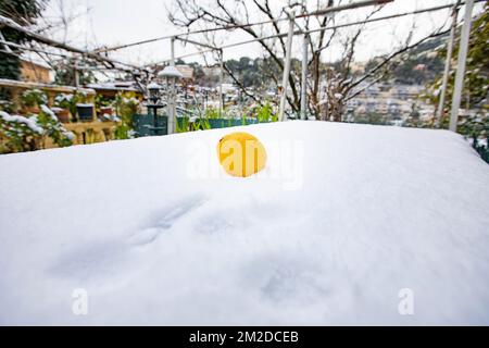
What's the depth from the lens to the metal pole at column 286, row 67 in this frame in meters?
3.72 meters
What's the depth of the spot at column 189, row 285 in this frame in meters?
1.36 meters
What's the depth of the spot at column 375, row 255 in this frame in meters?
1.43 meters
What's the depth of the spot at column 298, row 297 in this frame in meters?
1.35 meters
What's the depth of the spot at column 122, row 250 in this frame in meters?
1.44 meters
